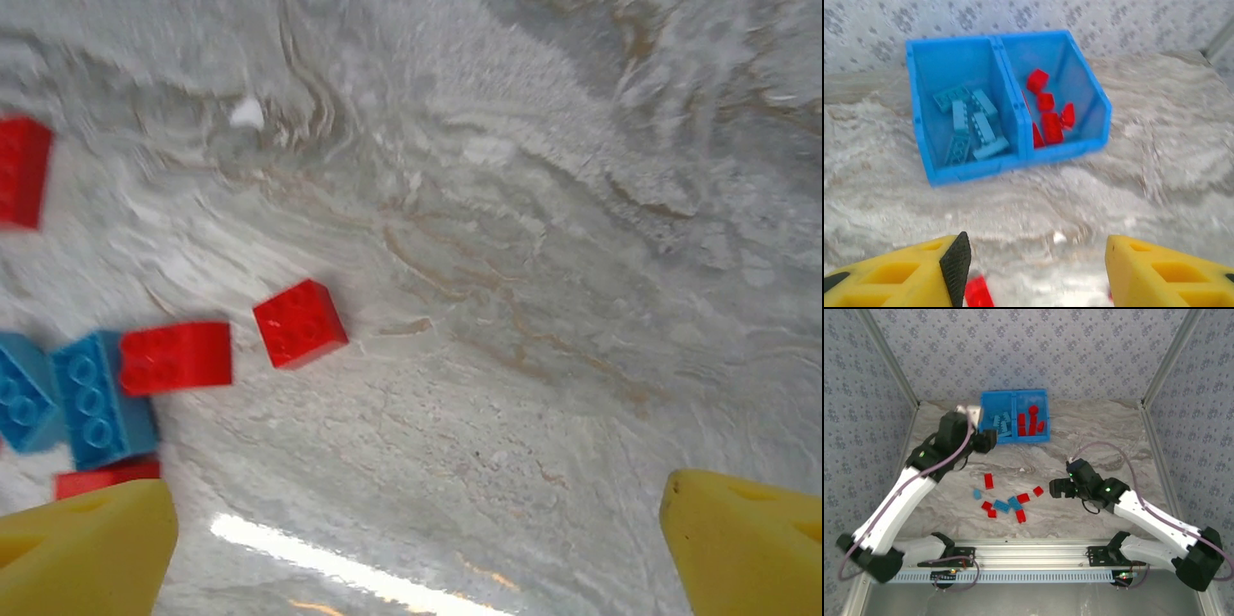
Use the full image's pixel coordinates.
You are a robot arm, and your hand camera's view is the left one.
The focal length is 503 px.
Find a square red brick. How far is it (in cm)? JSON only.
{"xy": [301, 322], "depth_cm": 22.3}
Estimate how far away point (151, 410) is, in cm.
25.5
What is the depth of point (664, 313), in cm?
20.8
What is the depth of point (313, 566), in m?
0.225
